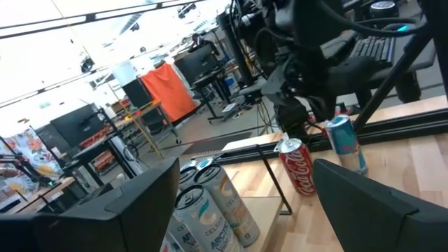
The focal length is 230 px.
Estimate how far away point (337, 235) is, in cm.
8.8
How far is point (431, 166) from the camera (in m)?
0.425
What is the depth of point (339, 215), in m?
0.085
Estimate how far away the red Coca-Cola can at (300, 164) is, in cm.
48.5
